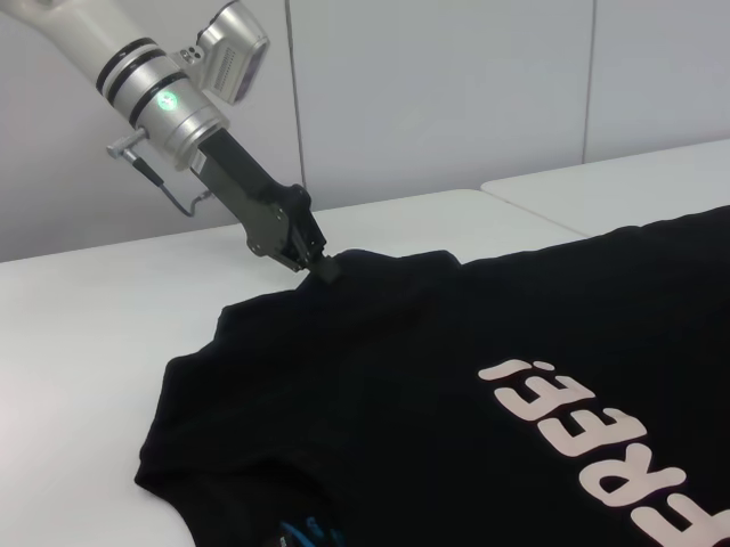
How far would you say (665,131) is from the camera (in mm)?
984

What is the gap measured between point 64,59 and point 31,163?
113 mm

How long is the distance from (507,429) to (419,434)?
50 mm

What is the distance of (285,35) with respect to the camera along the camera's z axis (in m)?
0.76

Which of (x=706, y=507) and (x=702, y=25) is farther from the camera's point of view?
(x=702, y=25)

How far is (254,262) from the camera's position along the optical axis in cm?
66.7

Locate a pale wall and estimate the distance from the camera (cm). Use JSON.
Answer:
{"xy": [455, 104], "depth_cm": 86.0}

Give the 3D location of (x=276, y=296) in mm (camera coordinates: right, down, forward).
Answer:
(-76, 17, 556)

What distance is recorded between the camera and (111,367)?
0.49m

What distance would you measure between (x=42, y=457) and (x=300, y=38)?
1.751 ft

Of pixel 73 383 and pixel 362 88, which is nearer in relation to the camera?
pixel 73 383

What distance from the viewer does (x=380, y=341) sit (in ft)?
1.62

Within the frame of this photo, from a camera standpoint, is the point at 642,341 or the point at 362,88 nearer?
the point at 642,341

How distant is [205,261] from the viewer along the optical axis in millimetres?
677

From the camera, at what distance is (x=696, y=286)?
557 mm

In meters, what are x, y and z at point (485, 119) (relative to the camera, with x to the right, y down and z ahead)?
(0.145, -0.200, 0.882)

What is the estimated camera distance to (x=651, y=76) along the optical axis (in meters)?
0.94

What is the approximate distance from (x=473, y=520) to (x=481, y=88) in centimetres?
64.5
